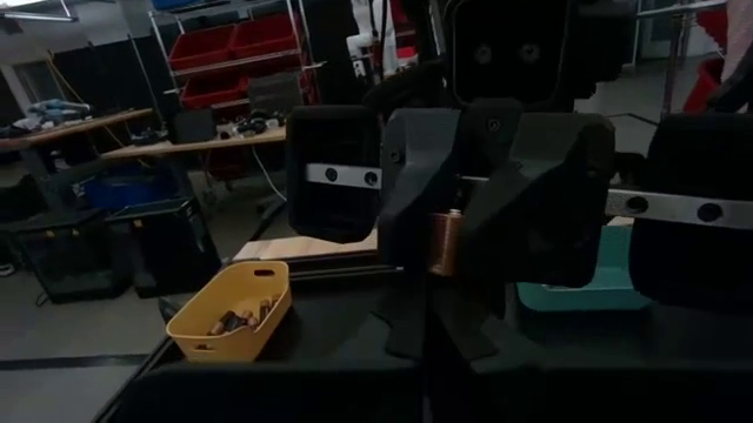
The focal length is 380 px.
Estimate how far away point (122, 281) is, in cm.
250.4
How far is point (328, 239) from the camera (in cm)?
18.5
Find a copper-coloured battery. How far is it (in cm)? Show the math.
Pixel: (445, 240)
Opposite edges: (442, 276), (447, 212)
Apparent span = sqrt((447 - 442)^2 + (276 - 212)^2) = 64 px
Actual span: about 1.6 cm
Distance from the camera = focal length * actual span / apparent span = 380 * 1.6 / 64 = 9.5 cm
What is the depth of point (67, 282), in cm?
248.9
